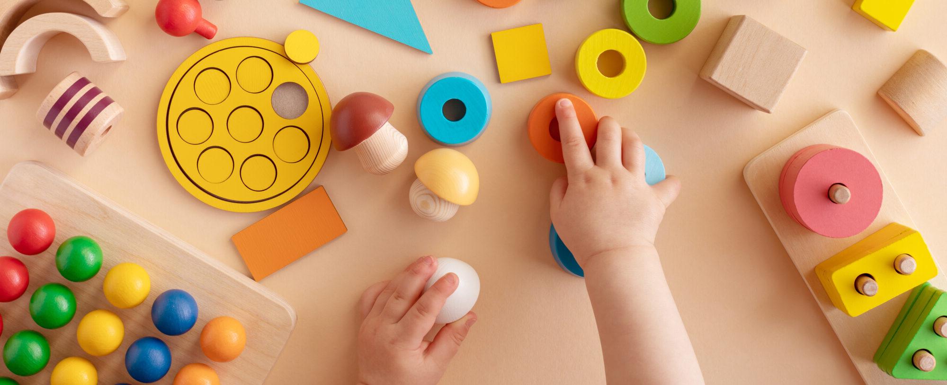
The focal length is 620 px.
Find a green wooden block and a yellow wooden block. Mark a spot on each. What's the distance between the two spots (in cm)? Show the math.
Green wooden block: pixel (907, 329), depth ≈ 42.1 cm
Yellow wooden block: pixel (876, 267), depth ≈ 41.1 cm
Offset across the image ≈ 5.1 cm
Depth offset = 42.1 − 41.1 = 1.0 cm
Distance = √(offset across the image² + depth offset²) = √(5.1² + 1.0²) = 5.2 cm
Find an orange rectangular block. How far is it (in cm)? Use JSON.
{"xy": [289, 233], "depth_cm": 43.2}
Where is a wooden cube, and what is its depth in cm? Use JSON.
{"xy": [753, 62], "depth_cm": 40.7}
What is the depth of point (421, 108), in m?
0.417
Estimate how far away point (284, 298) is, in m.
0.441
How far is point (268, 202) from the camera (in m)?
0.429
